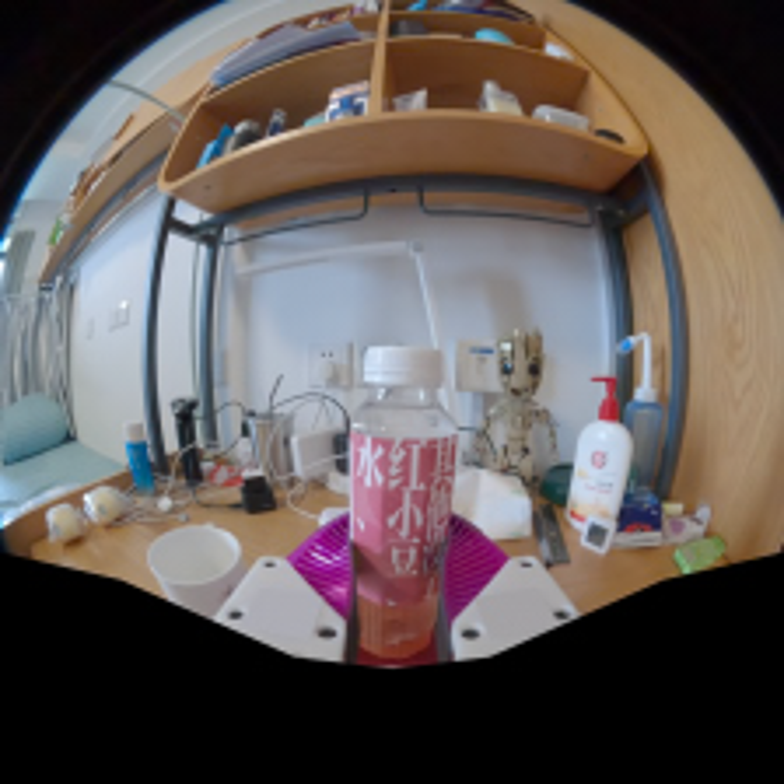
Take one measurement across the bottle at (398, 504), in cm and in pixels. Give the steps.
True size ≈ 3.8 cm
Edges: (351, 504), (449, 504)
Size in the image = 449 − 351 = 98 px
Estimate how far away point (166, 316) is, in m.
0.627
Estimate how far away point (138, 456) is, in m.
0.335
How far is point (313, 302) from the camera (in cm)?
54.7
